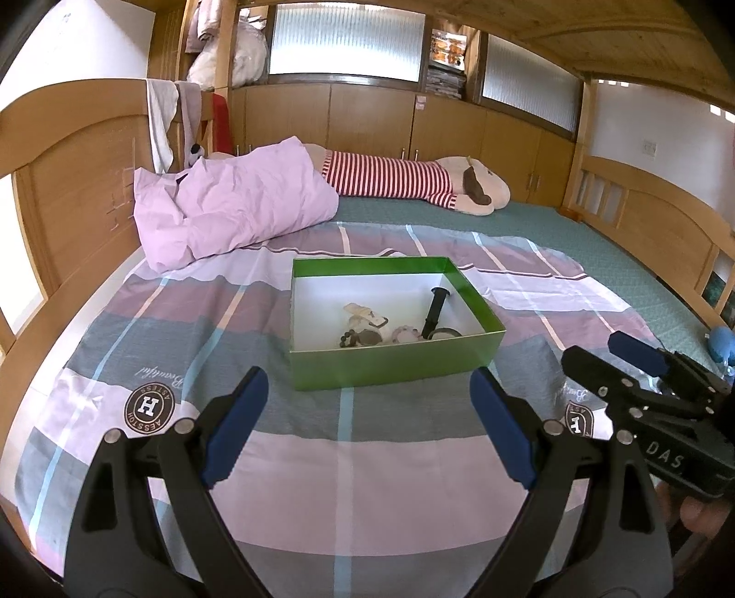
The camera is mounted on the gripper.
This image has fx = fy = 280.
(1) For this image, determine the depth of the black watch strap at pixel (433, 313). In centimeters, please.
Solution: Depth: 45.3 cm.
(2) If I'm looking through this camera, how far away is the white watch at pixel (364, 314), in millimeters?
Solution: The camera is 371 mm from the white watch at pixel (364, 314).
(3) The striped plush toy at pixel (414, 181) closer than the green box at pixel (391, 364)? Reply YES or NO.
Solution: NO
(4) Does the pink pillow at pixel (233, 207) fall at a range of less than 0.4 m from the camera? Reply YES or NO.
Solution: NO
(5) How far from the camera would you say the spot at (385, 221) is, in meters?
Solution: That's 0.840 m.
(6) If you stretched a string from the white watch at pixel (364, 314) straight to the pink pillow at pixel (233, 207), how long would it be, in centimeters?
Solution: About 42.9 cm apart.
